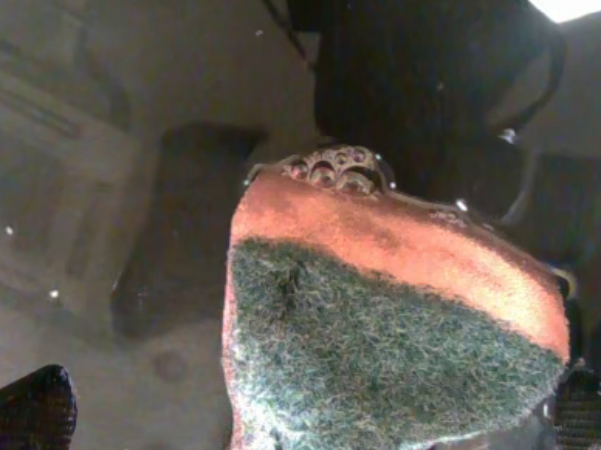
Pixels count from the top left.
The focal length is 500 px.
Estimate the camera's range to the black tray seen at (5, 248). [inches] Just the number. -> 4
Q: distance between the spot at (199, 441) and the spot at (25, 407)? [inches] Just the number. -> 2
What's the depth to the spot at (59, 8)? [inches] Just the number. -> 3
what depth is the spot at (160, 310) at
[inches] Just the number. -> 4
